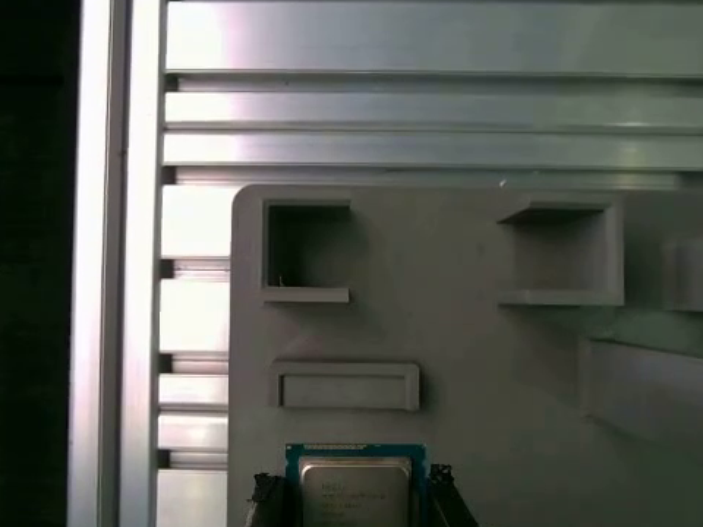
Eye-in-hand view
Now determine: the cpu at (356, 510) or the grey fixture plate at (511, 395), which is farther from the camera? The grey fixture plate is more distant.
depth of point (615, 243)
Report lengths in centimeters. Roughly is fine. Depth: 20 centimeters.
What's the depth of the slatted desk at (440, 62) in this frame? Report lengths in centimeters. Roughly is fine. Around 25 centimeters.
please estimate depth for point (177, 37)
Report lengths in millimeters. About 246 millimeters.
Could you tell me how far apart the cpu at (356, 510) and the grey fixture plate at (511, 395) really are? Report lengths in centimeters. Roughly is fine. ~11 centimeters
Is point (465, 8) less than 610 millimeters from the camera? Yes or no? yes
